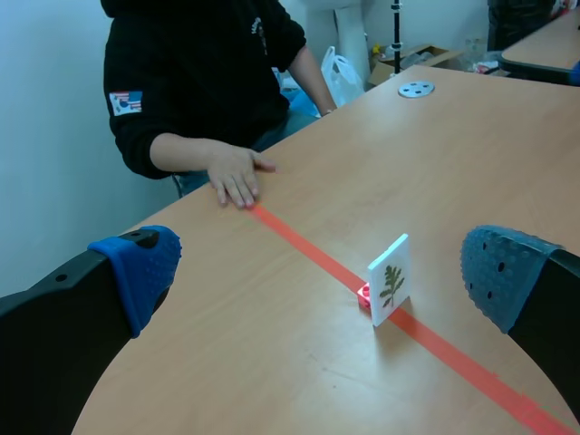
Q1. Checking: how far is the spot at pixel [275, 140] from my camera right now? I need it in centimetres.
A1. 104.3 centimetres

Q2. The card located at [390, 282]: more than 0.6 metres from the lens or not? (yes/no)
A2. no

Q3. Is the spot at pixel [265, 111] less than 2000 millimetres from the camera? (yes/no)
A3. yes

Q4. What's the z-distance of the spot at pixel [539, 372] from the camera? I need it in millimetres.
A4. 308 millimetres

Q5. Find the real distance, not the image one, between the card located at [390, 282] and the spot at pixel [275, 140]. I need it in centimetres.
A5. 76.7 centimetres

